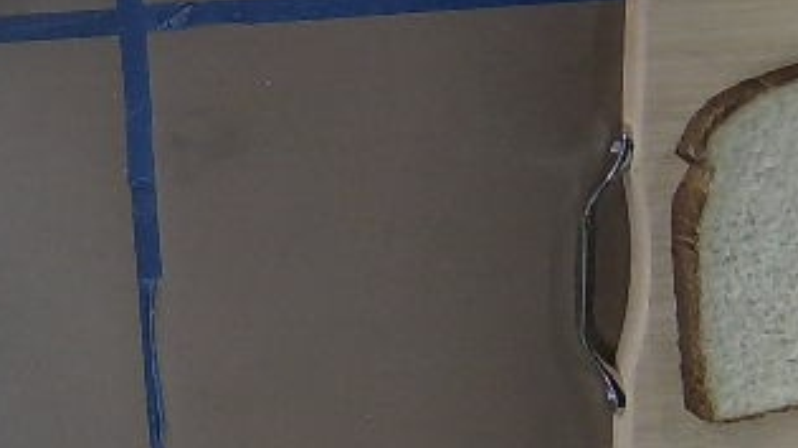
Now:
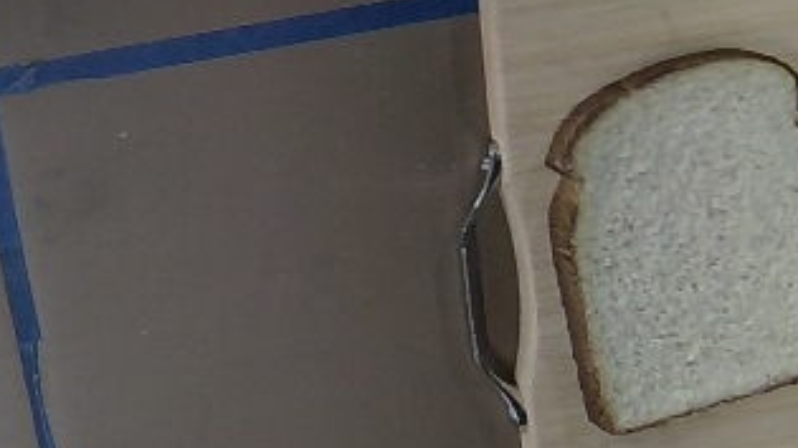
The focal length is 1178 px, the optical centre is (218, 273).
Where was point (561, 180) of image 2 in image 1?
[690, 169]
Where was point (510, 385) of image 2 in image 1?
[611, 367]
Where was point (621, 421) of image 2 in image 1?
[721, 411]
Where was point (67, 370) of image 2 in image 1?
[181, 310]
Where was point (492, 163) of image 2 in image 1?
[623, 146]
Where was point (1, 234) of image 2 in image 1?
[135, 167]
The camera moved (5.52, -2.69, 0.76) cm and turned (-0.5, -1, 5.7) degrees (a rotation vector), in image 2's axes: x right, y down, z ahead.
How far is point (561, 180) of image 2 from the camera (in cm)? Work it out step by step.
In image 1: (690, 169)
Lens distortion: small
With the camera's turn undone = (690, 169) rotated by (0.5, 1, -5.7) degrees = (701, 110)
Disparity in x = 701 - 561 = 140 px
Pixels from centre = 701 - 218 = 483 px
Depth = (focal length * move right - pixels from centre * move ahead) / disparity = (1178 * 5.52 - 483 * 0.76) / 140 = (6502.56 - 367.08) / 140 = 6135.48 / 140 = 43.8 cm
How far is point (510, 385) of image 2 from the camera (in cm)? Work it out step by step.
In image 1: (611, 367)
Lens distortion: small
With the camera's turn undone = (611, 367) rotated by (0.5, 1, -5.7) degrees = (641, 316)
Disparity in x = 641 - 510 = 131 px
Pixels from centre = 641 - 218 = 423 px
Depth = (focal length * move right - pixels from centre * move ahead) / disparity = (1178 * 5.52 - 423 * 0.76) / 131 = (6502.56 - 321.48) / 131 = 6181.08 / 131 = 47.2 cm
